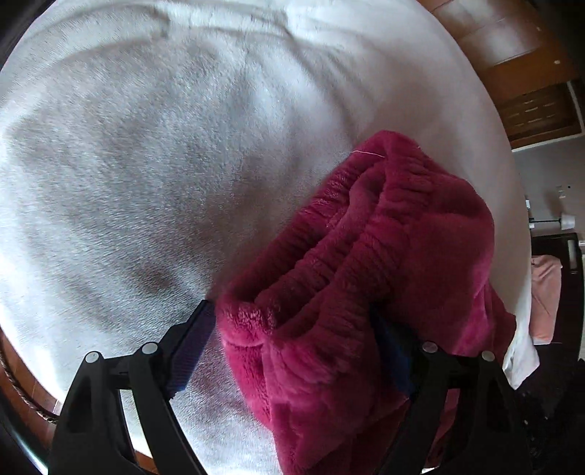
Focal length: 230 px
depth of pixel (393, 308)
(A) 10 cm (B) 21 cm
A
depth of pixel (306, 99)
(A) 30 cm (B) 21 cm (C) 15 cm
C
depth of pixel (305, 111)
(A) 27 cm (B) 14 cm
B
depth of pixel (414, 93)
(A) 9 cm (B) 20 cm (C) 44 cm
B
